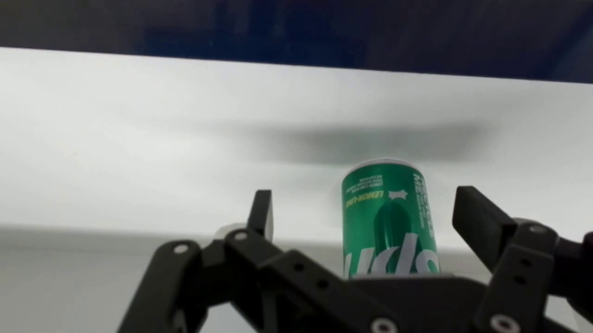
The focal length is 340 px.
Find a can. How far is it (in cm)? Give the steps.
Pixel: (365, 221)
Endpoints: (342, 220), (431, 214)
Apparent size = sqrt((431 - 342)^2 + (220 - 214)^2) = 89 px
Real size ≈ 5.7 cm
Depth = focal length * real size / apparent size = 340 * 5.7 / 89 = 21.8 cm
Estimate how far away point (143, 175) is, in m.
0.255
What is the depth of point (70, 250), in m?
0.411
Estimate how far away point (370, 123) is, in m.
0.196
